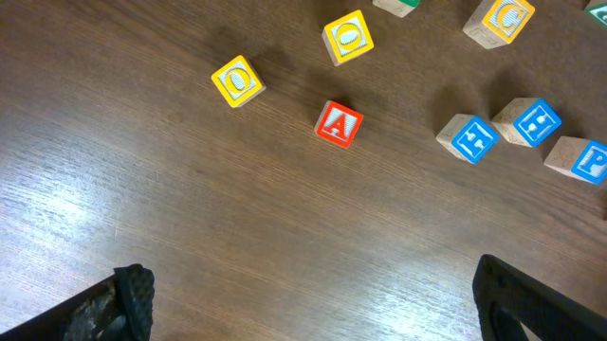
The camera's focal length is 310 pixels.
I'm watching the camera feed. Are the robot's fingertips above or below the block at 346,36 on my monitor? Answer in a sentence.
In the picture, the robot's fingertips are below the block at 346,36.
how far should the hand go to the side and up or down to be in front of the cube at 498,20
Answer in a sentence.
Translate 5.9in to the right and 2.9in up.
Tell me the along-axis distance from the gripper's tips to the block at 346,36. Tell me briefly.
Approximately 7.3in.
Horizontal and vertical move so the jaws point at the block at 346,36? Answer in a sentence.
Shift it 1.3in to the right and 2.4in up.
